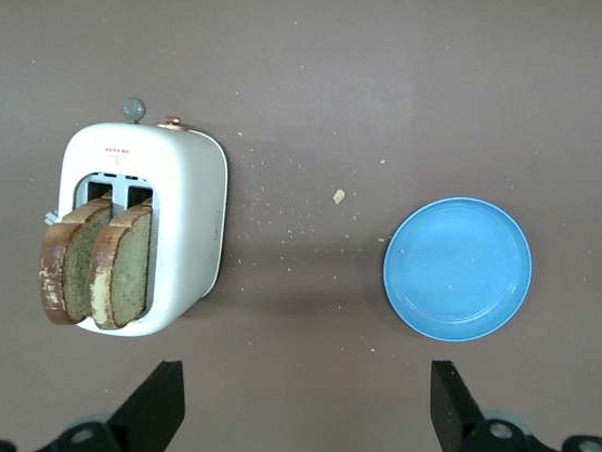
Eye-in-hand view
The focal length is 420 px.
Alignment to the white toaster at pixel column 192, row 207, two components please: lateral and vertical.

0.141m left, 0.041m up.

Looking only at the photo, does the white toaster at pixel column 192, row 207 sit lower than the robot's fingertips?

No.

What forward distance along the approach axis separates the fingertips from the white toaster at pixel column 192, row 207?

0.283m.

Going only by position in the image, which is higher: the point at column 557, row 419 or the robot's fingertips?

The robot's fingertips.

